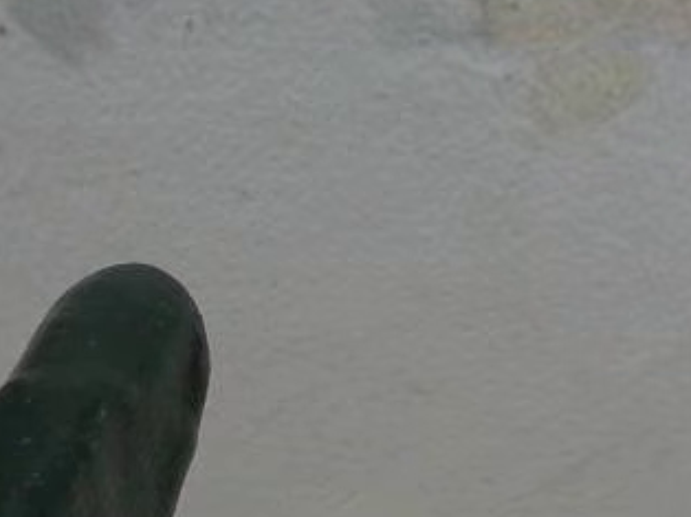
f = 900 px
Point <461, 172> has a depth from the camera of 0.253 m.
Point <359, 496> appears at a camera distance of 0.315 m.
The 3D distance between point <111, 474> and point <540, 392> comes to 0.248 m.
